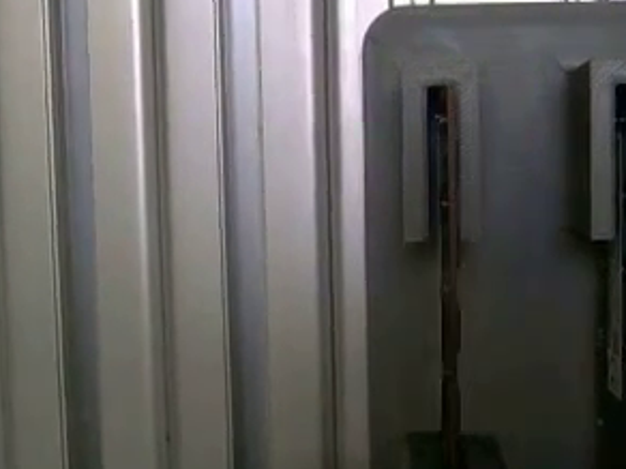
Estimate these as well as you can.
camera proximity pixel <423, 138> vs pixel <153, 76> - pixel <423, 138>
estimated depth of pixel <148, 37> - 195 mm
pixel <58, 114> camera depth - 199 mm
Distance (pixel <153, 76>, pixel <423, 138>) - 66 mm
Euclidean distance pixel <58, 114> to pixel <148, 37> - 27 mm
